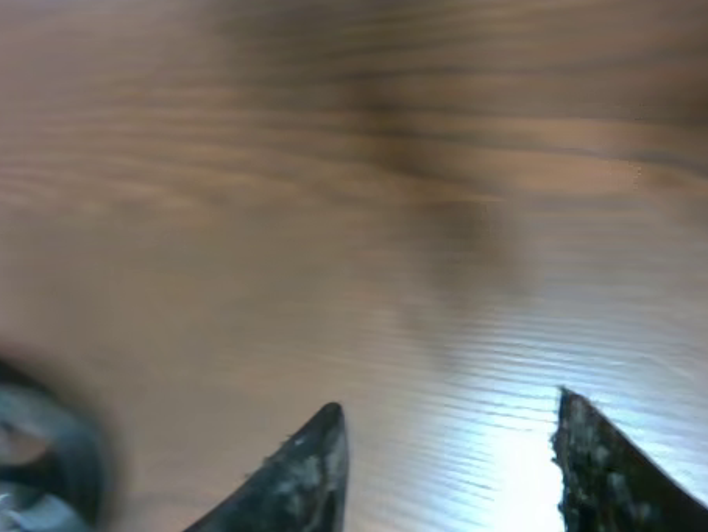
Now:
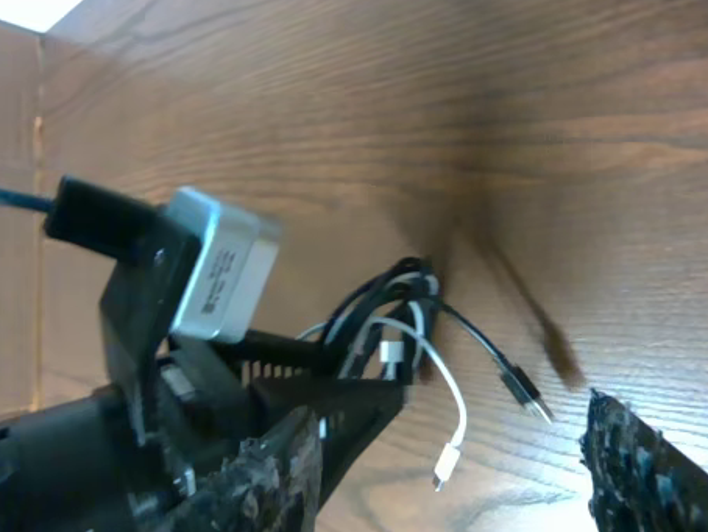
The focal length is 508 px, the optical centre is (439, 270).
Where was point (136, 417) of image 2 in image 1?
moved
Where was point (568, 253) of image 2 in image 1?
[528, 297]
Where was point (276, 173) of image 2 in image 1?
[136, 151]
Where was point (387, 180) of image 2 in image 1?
[286, 174]
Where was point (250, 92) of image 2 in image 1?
[99, 35]
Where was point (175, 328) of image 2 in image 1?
moved
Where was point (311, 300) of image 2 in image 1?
[183, 323]
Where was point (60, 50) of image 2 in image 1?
out of view
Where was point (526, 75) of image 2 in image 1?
[479, 49]
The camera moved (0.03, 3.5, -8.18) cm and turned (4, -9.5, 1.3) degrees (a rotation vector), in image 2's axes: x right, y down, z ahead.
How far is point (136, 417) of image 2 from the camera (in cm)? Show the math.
Match in image 1: it moved, so can't triangulate
Depth by eye: about 16.3 cm
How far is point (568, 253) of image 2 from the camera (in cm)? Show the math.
Match in image 1: (528, 297)
Lens distortion: small
Corrected for the turn = (528, 297) rotated by (-4, 9.5, -1.3) degrees = (620, 332)
Parallax in y = 332 - 253 = 79 px
Pixels from centre = 332 - 270 = 62 px
Depth = (focal length * move down - pixels from centre * move ahead) / parallax = (508 * 3.5 - 62 * (-8.18)) / 79 = (1778 - (-507.16)) / 79 = 2285.16 / 79 = 28.9 cm
